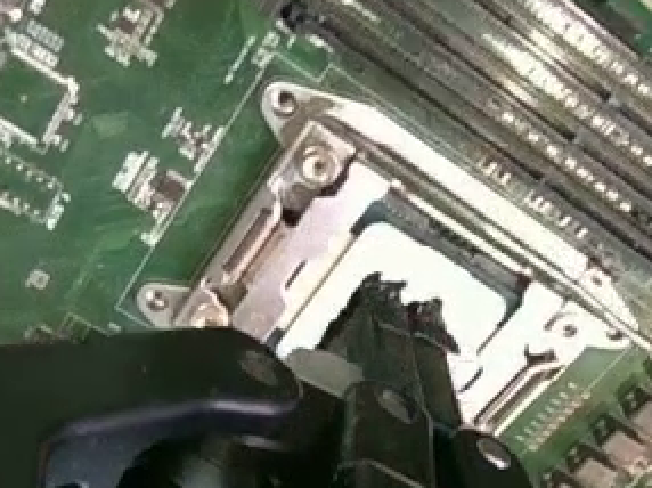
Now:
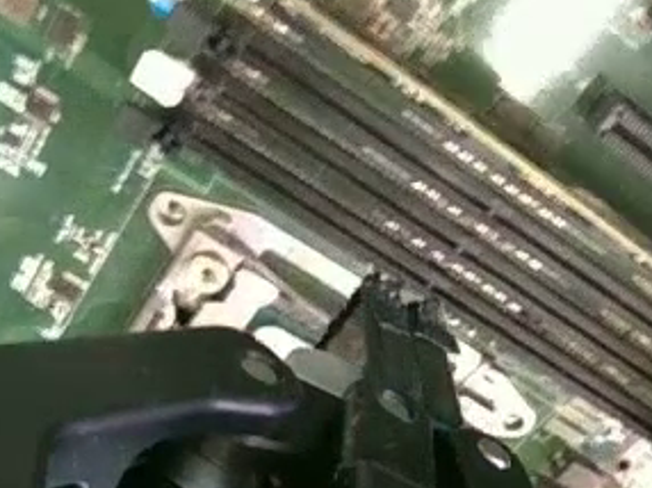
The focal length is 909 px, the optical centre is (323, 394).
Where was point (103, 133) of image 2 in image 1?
[218, 18]
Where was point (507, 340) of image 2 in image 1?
[617, 241]
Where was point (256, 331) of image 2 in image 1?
[366, 228]
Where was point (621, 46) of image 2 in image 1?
out of view
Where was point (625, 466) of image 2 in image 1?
out of view
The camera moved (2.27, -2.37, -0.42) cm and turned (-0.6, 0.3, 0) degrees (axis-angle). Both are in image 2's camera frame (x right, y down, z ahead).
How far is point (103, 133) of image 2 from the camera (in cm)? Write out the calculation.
In image 1: (218, 18)
Lens distortion: small
Without the rotation = (218, 18) rotated by (0.6, -0.3, 0) degrees = (213, 7)
Parallax in y = 7 - 133 = -126 px
Pixels from centre = 7 - 394 = -387 px
Depth = (focal length · move down - pixels from centre · move ahead) / parallax = (909 · (-2.37) - (-387) · (-0.42)) / (-126) = (-2154.33 - 162.54) / (-126) = -2316.87 / (-126) = 18.4 cm
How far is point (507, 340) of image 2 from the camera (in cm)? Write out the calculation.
In image 1: (617, 241)
Lens distortion: small
Without the rotation = (617, 241) rotated by (0.6, -0.3, 0) degrees = (612, 231)
Parallax in y = 231 - 340 = -109 px
Pixels from centre = 231 - 394 = -163 px
Depth = (focal length · move down - pixels from centre · move ahead) / parallax = (909 · (-2.37) - (-163) · (-0.42)) / (-109) = (-2154.33 - 68.46) / (-109) = -2222.79 / (-109) = 20.4 cm
